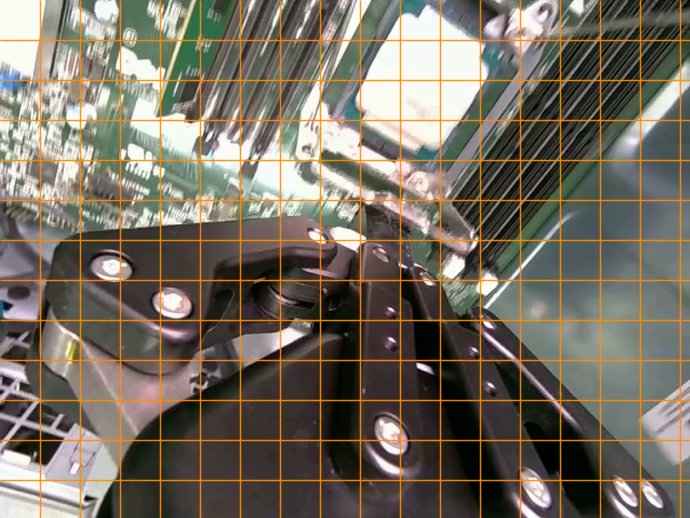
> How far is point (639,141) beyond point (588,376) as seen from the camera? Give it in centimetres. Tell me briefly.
Close to 2.9 cm.
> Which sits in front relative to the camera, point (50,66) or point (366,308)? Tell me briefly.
Closer: point (366,308)
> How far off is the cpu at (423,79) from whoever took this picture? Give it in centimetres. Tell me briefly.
17.0 cm, roughly.
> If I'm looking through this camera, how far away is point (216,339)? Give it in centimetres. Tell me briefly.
9.7 cm.
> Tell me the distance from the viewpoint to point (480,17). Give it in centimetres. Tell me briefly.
16.4 cm from the camera.
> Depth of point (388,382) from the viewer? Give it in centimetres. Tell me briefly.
Estimated at 7.2 cm.
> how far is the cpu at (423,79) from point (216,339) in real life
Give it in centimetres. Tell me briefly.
Looks like 13.0 cm.
